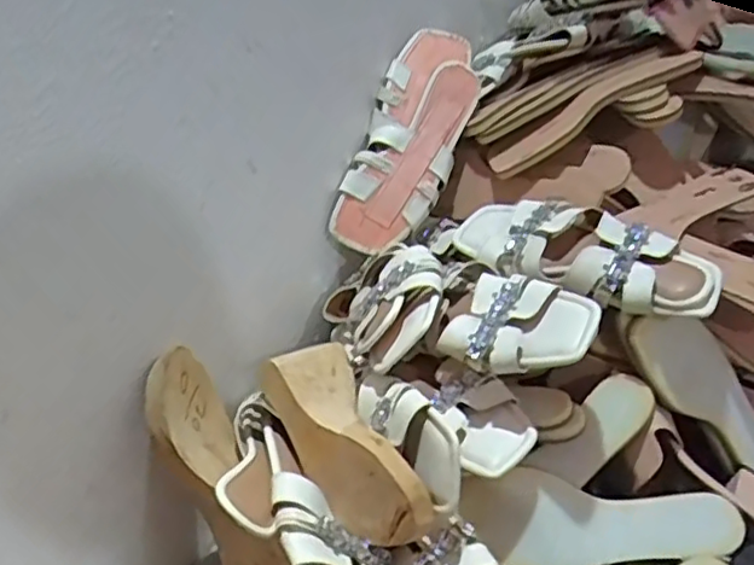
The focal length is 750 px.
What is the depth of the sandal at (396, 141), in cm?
79.1
